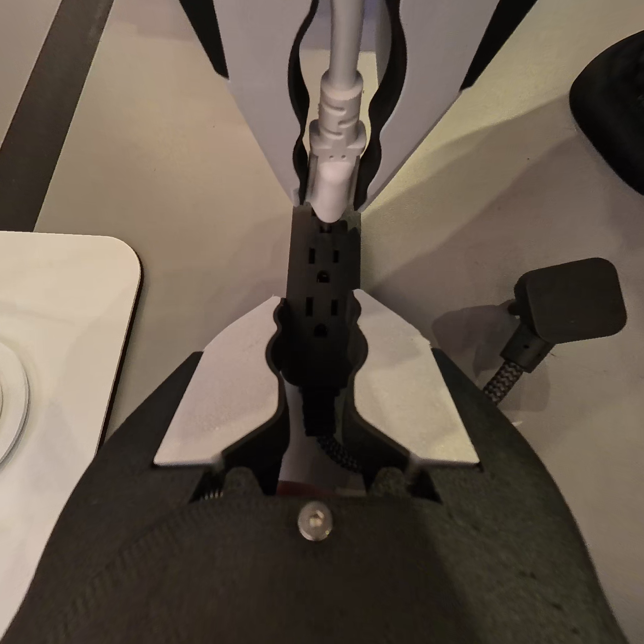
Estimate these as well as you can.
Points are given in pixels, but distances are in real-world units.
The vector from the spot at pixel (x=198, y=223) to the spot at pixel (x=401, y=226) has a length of 0.131 m.
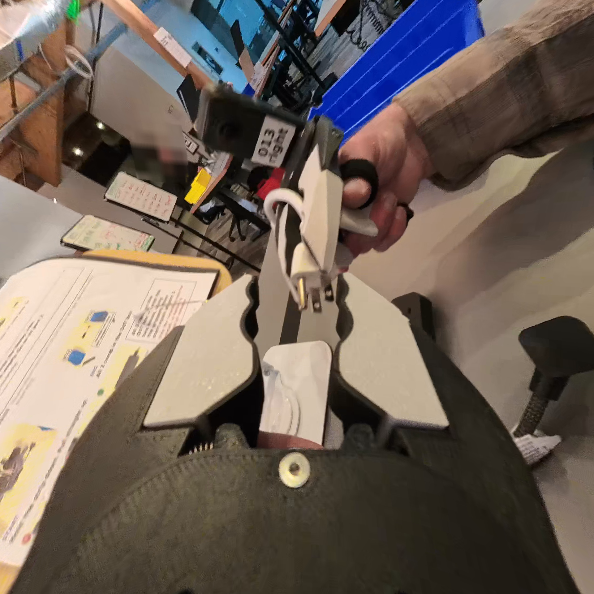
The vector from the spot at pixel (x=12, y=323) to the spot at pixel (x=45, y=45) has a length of 5.661 m.
